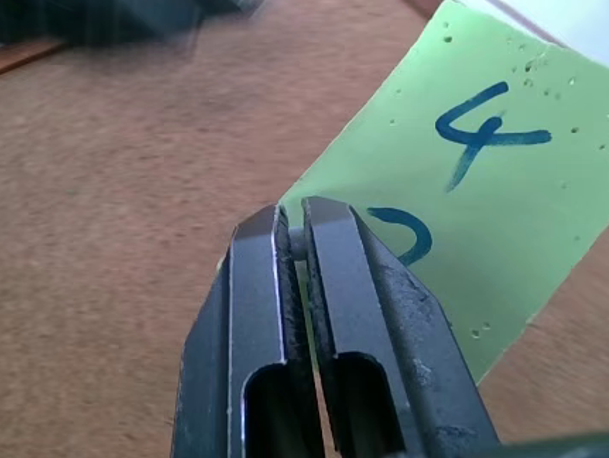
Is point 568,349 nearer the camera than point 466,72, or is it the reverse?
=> That would be point 466,72.
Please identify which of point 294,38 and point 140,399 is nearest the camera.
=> That's point 140,399.
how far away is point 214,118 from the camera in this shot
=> It's about 25.3 cm away.
